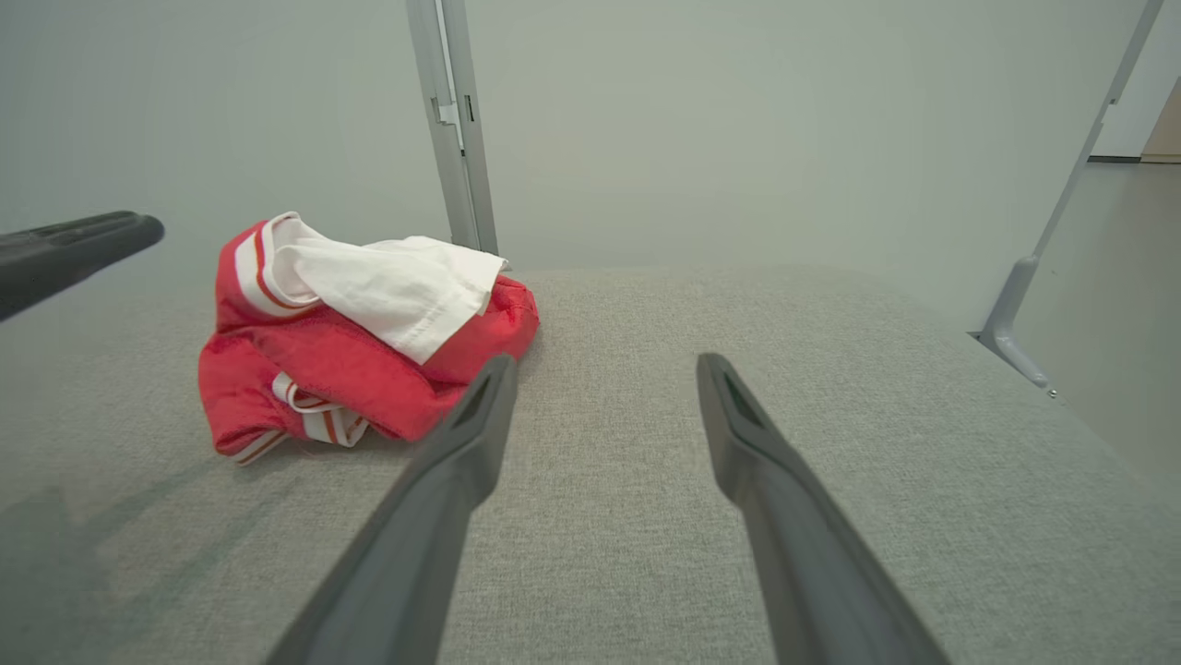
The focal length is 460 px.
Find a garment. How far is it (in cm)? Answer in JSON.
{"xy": [363, 329], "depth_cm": 23.6}
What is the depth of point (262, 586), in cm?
18.9
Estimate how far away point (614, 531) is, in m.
0.210
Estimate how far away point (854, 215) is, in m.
0.758
